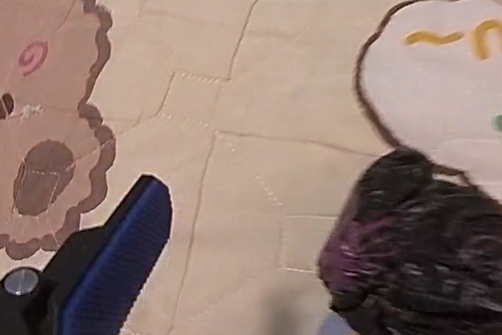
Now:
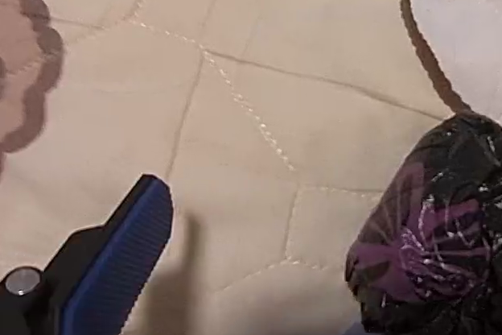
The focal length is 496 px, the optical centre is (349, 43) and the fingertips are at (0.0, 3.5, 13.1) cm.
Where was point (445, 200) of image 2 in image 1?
[370, 218]
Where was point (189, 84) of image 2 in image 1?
[206, 154]
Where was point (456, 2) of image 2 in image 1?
[395, 70]
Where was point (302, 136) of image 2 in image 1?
[284, 181]
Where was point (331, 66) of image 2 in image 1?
[302, 130]
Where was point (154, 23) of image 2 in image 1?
[177, 114]
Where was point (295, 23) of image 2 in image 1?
[276, 103]
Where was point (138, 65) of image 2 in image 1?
[169, 145]
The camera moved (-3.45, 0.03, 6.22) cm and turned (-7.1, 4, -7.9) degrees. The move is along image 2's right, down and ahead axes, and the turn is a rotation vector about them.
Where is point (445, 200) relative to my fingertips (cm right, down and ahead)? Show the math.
In image 1: (370, 218)
Lens distortion: small
Corrected for the turn = (370, 218) rotated by (7.1, -4, 7.9) degrees = (316, 151)
Shift in x = 316 − 445 = -129 px
Pixels from centre = 316 − 349 = -33 px
Depth = (focal length × move right − pixels from centre × move ahead) ÷ shift = (496 × (-3.45) − (-33) × 6.22) ÷ (-129) = (-1711.2 − (-205.26)) ÷ (-129) = -1505.94 ÷ (-129) = 11.7 cm
Right of the camera ≈ 2.4 cm
Down from the camera ≈ 3.9 cm
Offset = (right, down, depth) − fingertips = (2.4, 3.9, 11.7) − (0.0, 3.5, 13.1) = (2.4, 0.4, -1.4) cm
Between the fingers? maybe
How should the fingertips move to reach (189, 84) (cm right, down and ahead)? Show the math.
In image 1: (206, 154)
Lens distortion: too large to triangulate
Depth by eye ≈ 15.3 cm
Right of the camera ≈ -5.2 cm
Down from the camera ≈ 1.3 cm
Offset = (right, down, depth) − fingertips = (-5.2, 1.3, 15.3) − (0.0, 3.5, 13.1) = (-5.2, -2.2, 2.2) cm
Between the fingers? no
